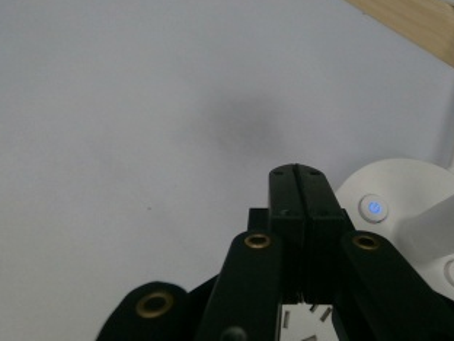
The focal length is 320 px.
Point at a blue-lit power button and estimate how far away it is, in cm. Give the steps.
Pixel: (371, 206)
Edge pixels: (373, 194), (373, 222)
Span in the image = 222 - 194 = 28 px
Physical span: about 1.6 cm
Distance from the camera = focal length * physical span / span in the image = 320 * 1.6 / 28 = 18.3 cm
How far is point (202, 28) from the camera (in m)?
0.272
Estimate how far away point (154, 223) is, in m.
0.202
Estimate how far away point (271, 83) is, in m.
0.248
